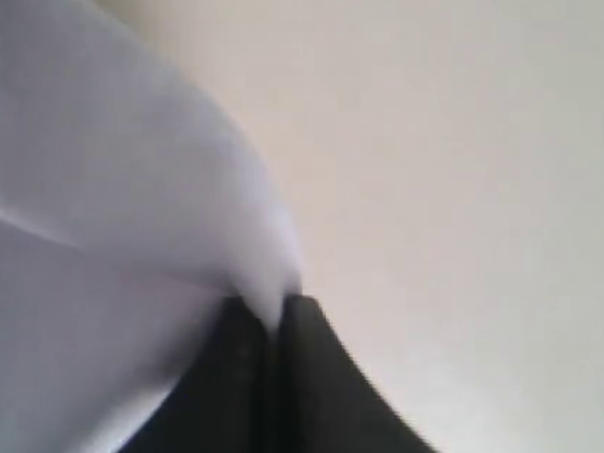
From the viewpoint of this photo, the surface at (376, 115) is 6.3 inches away.
Looking through the camera, the surface at (472, 162) is about 6.8 inches away.
The surface at (455, 321) appears at a camera distance of 7.4 inches.
In this image, the depth of the surface at (469, 82) is roughly 6.6 inches.
Seen from the camera, of the surface at (456, 367) and the surface at (112, 46) the further one is the surface at (456, 367).
